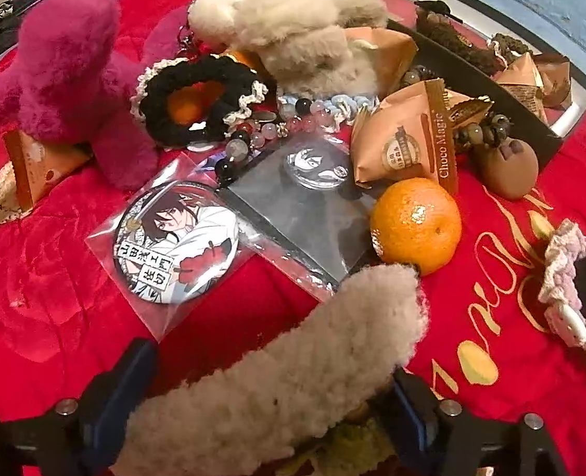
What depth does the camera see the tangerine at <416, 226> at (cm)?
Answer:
Estimated at 11.3cm.
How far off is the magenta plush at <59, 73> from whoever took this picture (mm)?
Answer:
Its depth is about 73mm.
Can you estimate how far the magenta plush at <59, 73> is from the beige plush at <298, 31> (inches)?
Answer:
Estimated: 4.5in.
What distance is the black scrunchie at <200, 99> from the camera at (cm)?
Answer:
Its depth is about 16.1cm.
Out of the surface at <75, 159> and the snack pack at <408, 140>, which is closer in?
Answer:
That would be the snack pack at <408, 140>.
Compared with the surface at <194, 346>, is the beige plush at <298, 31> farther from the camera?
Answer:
yes
